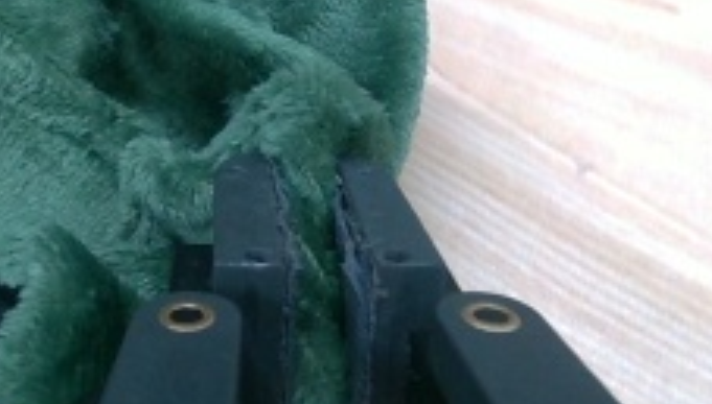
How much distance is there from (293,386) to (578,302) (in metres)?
0.103

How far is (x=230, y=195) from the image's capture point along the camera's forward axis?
0.086 meters

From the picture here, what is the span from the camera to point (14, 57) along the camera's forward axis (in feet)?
0.377

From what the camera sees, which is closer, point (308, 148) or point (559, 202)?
point (308, 148)

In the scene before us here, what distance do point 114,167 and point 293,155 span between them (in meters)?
0.031

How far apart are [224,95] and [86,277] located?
0.040 metres

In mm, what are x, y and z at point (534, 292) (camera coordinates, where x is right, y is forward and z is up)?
(40, 169, -21)

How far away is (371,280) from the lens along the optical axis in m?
0.079

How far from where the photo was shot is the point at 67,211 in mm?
105

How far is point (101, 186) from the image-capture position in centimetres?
10.4

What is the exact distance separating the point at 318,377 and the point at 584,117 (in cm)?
13.3

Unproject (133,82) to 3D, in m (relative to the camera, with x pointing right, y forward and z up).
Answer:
(-0.045, 0.133, 0.024)

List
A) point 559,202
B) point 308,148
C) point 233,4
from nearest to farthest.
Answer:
point 308,148, point 233,4, point 559,202

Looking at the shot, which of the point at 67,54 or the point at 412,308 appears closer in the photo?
the point at 412,308

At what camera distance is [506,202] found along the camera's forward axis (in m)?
0.181

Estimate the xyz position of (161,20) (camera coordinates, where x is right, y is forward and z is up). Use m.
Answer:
(-0.034, 0.116, 0.032)

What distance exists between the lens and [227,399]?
0.190 ft

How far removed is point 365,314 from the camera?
81 mm

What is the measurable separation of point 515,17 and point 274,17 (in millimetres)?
114

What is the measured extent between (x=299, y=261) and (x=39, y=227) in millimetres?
45

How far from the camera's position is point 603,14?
0.695 feet

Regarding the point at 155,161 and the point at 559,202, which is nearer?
the point at 155,161

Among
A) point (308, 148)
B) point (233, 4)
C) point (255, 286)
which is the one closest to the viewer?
point (255, 286)
